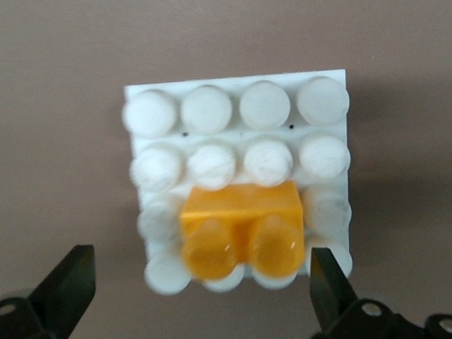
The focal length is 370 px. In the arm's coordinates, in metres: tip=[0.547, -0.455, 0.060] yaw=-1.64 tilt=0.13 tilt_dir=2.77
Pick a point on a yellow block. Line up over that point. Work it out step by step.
Yellow block: at (243, 230)
Going straight down, the gripper lands at: (206, 245)
Error right in the picture ≈ 0.018 m
Error up in the picture ≈ -0.001 m
Picture right, in the arm's axes = (cos(yaw), sin(yaw)) = (cos(-1.64), sin(-1.64)) = (-0.069, -0.998)
Picture up, in the arm's axes = (-sin(yaw), cos(yaw)) = (0.998, -0.069)
Move = error right × picture right + error up × picture up = 0.018 × (-0.069, -0.998) + (-0.001) × (0.998, -0.069) = (-0.002, -0.018) m
Target = tip + move = (0.547, -0.455) + (-0.002, -0.018) = (0.545, -0.473) m
Distance to move = √((-0.002)² + (-0.018)²) = 0.018 m
Lined up before moving (within 0.02 m)? 0.018 < 0.02, so yes
